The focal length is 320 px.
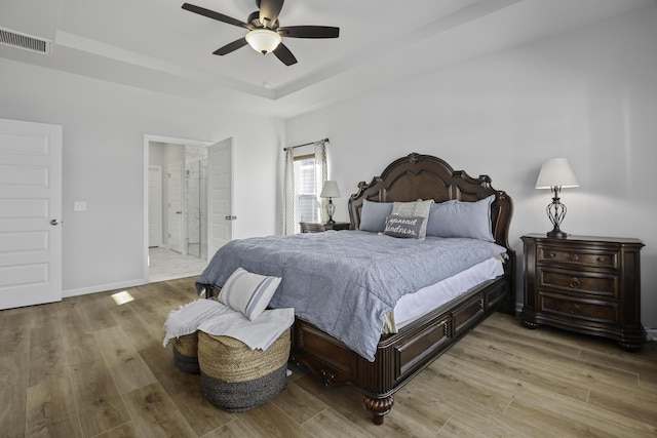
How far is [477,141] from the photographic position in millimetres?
3705

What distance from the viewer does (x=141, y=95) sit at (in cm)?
451

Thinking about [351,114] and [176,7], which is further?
[351,114]

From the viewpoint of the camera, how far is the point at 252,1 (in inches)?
112

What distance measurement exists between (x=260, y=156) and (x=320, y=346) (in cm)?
454

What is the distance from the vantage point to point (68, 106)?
398 centimetres

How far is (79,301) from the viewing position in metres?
3.83

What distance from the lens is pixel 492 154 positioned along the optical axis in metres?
3.60

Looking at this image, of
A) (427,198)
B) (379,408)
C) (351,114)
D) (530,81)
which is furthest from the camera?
(351,114)

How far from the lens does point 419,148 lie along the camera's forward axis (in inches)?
166

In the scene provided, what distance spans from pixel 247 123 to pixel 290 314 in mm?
4495

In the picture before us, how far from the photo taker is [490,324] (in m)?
3.10

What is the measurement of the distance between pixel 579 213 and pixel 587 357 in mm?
1329

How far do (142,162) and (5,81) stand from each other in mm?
1557

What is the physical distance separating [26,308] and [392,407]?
409cm

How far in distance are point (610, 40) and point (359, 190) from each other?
3.07 metres

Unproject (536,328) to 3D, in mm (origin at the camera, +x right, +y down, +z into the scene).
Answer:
(1908, 1008, 2957)

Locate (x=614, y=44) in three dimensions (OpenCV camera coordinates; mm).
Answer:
(2546, -1554, 2869)

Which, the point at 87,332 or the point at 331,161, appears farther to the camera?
the point at 331,161

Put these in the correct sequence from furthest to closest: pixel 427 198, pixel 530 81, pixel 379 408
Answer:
pixel 427 198
pixel 530 81
pixel 379 408

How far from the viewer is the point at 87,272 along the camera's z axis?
4.16m

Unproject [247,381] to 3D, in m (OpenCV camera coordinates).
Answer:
(-0.45, 0.90, 1.78)

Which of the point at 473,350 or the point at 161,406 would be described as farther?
the point at 473,350
